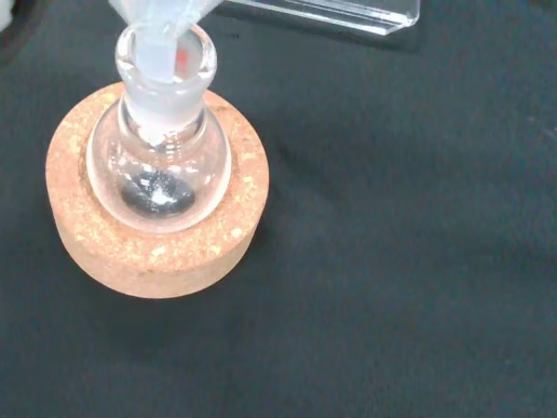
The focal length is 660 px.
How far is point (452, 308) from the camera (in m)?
0.257
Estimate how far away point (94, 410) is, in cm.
22.5
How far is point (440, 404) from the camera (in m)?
0.241
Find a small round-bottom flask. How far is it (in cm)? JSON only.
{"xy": [159, 150], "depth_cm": 20.9}
